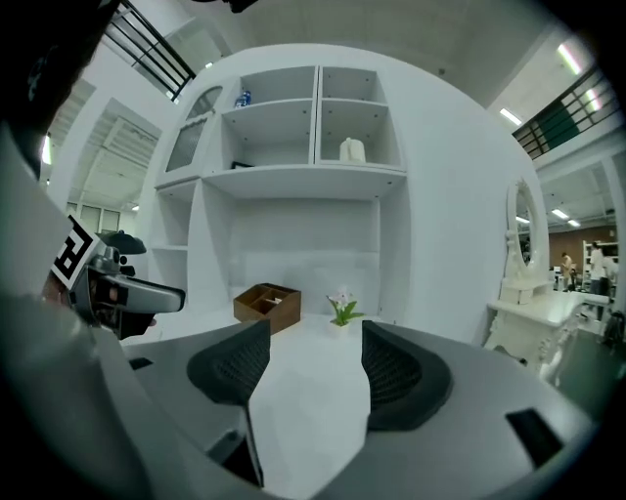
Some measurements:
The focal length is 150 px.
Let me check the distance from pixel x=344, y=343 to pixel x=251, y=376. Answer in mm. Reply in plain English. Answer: Measured point to point, pixel x=344, y=343 and pixel x=251, y=376 are 389 millimeters apart.
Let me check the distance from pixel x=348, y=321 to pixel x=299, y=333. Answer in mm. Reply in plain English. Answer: Measured point to point, pixel x=348, y=321 and pixel x=299, y=333 are 156 millimeters apart.
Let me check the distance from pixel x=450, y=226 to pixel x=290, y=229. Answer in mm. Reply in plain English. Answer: Measured point to point, pixel x=450, y=226 and pixel x=290, y=229 are 669 millimeters apart.
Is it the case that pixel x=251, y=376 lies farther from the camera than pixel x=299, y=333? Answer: No.
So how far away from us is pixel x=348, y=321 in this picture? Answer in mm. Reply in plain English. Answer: The estimated depth of pixel x=348, y=321 from the camera is 416 millimeters.
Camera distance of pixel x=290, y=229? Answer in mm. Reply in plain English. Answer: Seen from the camera, pixel x=290, y=229 lies at a depth of 663 millimeters.
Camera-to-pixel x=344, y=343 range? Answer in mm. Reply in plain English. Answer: Looking through the camera, pixel x=344, y=343 is about 376 millimeters away.
